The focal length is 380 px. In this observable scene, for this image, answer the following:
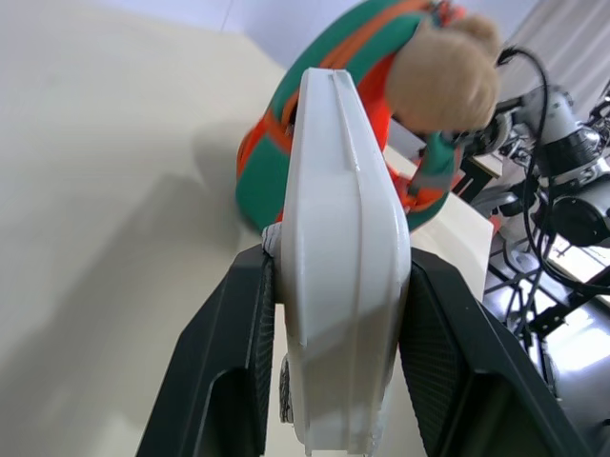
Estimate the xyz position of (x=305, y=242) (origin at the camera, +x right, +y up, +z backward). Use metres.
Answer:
(0.000, -0.002, -0.074)

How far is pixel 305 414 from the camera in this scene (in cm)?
9.3

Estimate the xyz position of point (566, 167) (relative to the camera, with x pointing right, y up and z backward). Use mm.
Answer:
(294, 71, -416)

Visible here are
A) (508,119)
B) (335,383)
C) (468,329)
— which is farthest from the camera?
(508,119)

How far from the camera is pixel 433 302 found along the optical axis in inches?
2.65

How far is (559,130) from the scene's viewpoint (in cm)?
40.4

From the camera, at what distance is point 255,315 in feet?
0.21

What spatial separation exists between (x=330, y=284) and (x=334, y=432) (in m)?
0.05

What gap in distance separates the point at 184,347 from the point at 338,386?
0.04 m

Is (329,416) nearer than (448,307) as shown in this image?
No

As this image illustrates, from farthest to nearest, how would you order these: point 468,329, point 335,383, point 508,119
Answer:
point 508,119
point 335,383
point 468,329

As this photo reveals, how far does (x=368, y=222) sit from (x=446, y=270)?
0.74 inches

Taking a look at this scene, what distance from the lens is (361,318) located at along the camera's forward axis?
0.246 ft

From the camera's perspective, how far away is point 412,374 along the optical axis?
2.99 inches

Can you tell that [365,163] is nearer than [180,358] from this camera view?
No

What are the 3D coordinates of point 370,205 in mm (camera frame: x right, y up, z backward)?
(13, 5, -77)

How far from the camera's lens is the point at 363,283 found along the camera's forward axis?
0.239 ft

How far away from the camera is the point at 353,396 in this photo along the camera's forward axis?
8.8 cm

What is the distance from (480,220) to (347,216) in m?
0.78

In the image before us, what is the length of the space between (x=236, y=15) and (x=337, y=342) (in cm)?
87.1

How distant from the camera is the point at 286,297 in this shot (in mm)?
78

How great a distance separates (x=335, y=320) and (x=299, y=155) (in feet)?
0.15

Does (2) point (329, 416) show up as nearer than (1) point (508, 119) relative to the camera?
Yes
